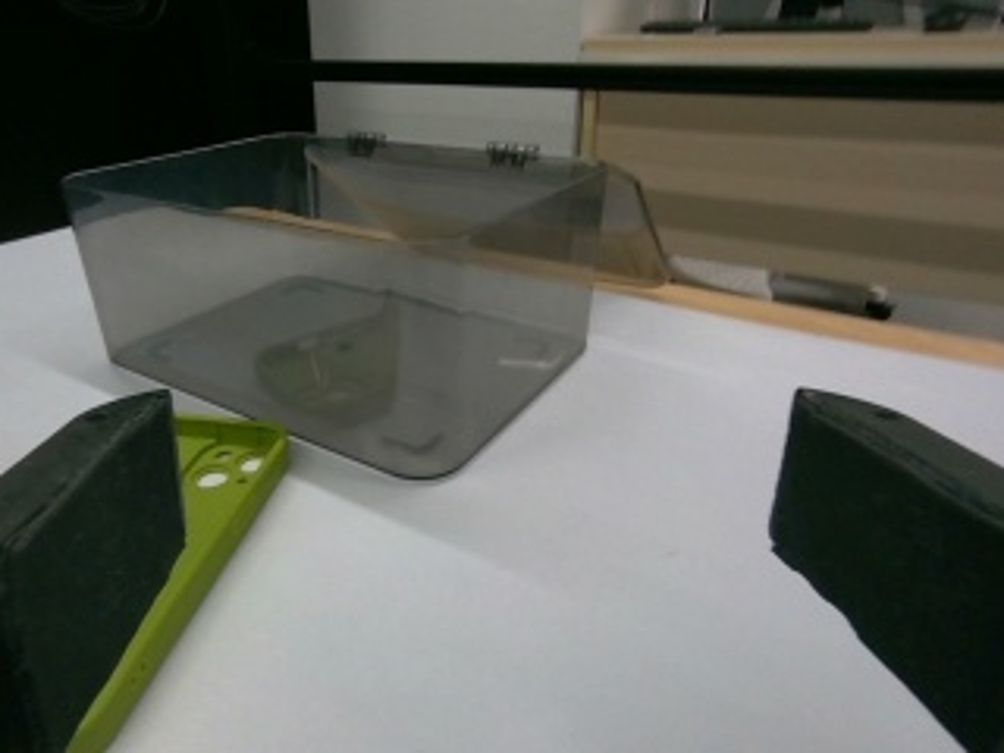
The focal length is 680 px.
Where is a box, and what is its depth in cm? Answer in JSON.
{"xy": [352, 296], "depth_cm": 24.7}
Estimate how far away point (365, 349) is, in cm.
25.4
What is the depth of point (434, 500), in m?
0.262
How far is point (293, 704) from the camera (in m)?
0.184
